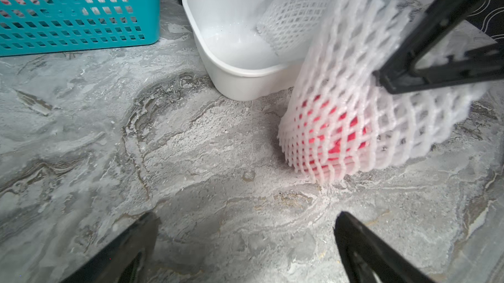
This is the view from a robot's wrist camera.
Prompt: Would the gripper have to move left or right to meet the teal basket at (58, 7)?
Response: left

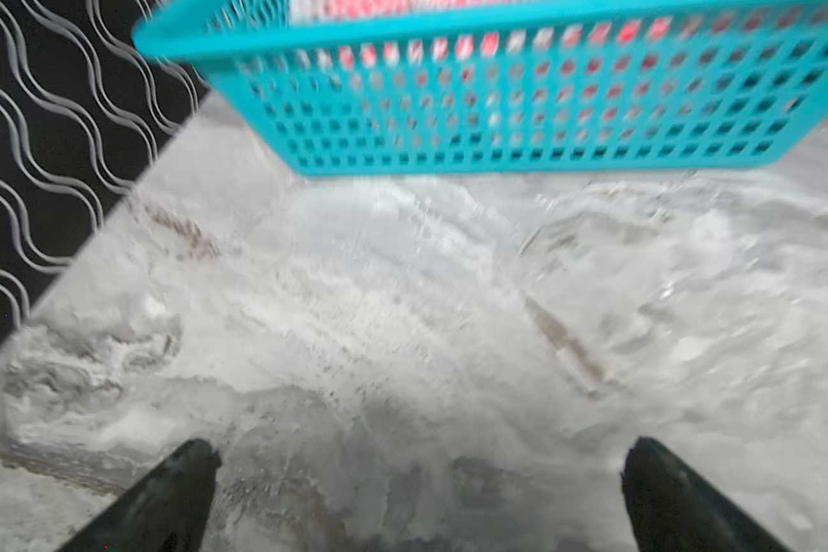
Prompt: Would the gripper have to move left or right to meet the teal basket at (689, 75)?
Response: right

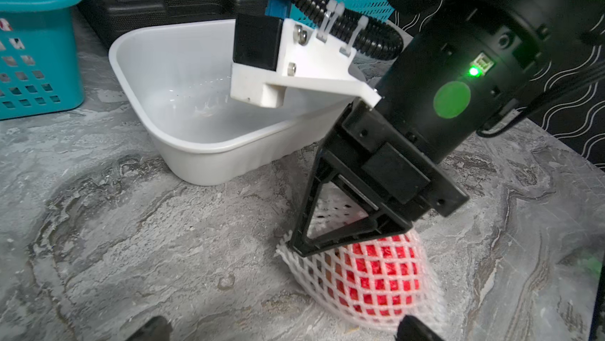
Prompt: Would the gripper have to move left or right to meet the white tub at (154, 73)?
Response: left

